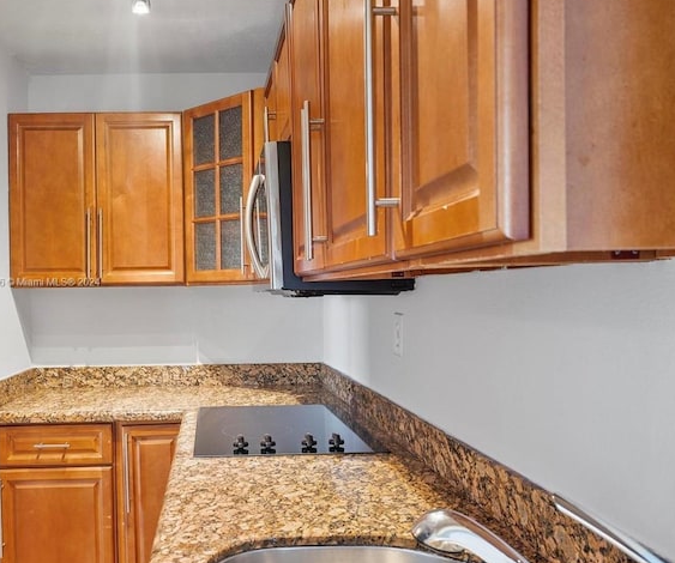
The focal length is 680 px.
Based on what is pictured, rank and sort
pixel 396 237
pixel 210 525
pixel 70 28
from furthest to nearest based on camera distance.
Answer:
pixel 70 28 → pixel 210 525 → pixel 396 237

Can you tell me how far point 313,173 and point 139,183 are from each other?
6.06 feet

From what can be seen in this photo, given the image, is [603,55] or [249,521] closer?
[603,55]

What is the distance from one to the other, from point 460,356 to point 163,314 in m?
2.22

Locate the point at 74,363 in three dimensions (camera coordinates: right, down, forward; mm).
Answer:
(-1268, 397, 3292)

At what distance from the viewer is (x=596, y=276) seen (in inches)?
35.8

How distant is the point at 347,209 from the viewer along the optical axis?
3.69ft

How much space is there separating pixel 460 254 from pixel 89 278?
2677mm

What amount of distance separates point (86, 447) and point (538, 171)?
8.51 feet

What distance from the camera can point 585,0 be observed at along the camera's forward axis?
492 millimetres

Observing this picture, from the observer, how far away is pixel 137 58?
313 centimetres

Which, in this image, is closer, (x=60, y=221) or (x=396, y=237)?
(x=396, y=237)

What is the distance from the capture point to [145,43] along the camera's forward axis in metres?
2.96

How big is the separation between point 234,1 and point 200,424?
1.57 metres

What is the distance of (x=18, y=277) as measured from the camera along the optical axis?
2976 mm

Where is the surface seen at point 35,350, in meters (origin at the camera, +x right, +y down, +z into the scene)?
(-1.45, 0.33, 3.27)

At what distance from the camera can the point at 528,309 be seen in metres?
1.13

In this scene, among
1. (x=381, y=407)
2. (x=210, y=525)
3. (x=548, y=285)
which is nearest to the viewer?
(x=548, y=285)

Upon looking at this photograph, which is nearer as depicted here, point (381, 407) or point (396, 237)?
point (396, 237)

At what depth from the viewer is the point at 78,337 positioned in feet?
10.8

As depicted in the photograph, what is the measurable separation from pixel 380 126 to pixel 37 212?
2.54 metres

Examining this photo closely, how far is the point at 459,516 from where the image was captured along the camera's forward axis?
628mm

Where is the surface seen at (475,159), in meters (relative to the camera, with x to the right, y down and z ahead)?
(0.11, -0.10, 0.57)
